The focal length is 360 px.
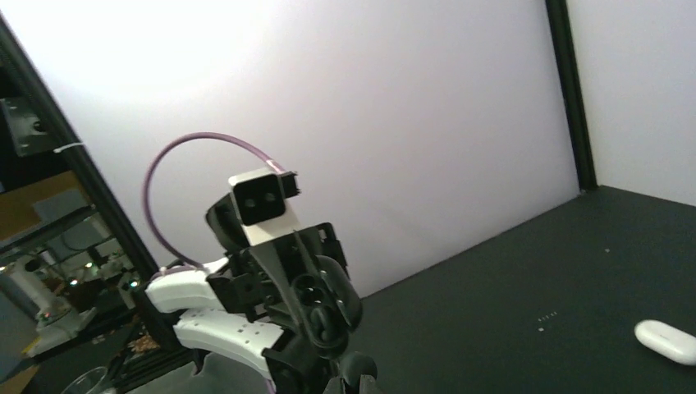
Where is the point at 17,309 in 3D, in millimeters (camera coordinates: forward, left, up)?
(3114, 2888, -980)

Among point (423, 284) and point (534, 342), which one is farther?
point (423, 284)

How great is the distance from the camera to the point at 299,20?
684mm

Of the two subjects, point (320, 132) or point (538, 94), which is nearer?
point (320, 132)

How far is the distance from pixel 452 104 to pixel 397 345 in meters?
0.52

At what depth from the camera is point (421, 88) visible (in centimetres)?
76.4

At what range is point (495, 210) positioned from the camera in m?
0.87

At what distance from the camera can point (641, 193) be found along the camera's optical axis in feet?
2.52

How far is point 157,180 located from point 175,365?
1.409ft

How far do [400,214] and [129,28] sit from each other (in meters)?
0.65

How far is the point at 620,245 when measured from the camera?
628 mm

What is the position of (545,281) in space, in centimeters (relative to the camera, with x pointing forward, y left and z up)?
(62.0, -35.4, -14.5)

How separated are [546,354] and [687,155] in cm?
48.7

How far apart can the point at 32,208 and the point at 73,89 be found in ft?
11.56

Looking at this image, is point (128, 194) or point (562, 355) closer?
point (562, 355)

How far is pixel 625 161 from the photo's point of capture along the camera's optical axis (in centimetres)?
77.6

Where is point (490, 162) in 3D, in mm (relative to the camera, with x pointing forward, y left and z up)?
(838, -346, 86)

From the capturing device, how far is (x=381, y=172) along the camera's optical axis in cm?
79.1

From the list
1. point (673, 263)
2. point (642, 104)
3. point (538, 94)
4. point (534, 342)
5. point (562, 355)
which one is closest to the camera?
point (562, 355)

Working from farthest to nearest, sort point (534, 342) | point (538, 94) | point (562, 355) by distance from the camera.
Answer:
1. point (538, 94)
2. point (534, 342)
3. point (562, 355)

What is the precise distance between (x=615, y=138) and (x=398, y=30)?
53.3cm

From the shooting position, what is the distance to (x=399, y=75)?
748 mm

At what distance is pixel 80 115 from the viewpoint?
2.132 ft
